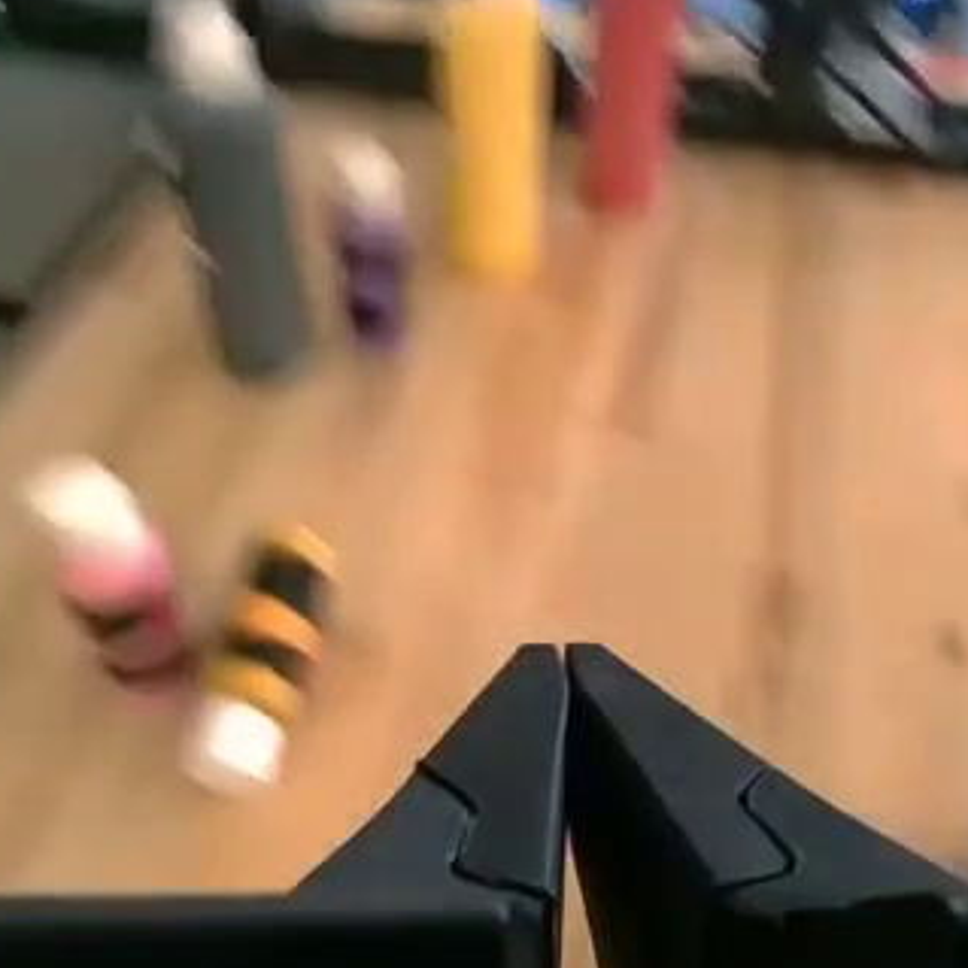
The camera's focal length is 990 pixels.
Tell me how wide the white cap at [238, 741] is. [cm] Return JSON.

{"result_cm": 3.1}

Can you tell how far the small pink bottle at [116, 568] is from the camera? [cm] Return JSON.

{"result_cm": 31.2}

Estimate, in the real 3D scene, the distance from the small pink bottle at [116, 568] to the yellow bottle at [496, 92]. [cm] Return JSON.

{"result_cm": 29.8}

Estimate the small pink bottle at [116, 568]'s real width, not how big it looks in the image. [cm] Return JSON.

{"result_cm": 3.6}

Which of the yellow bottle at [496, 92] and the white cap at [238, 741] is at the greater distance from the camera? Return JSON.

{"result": "yellow bottle"}

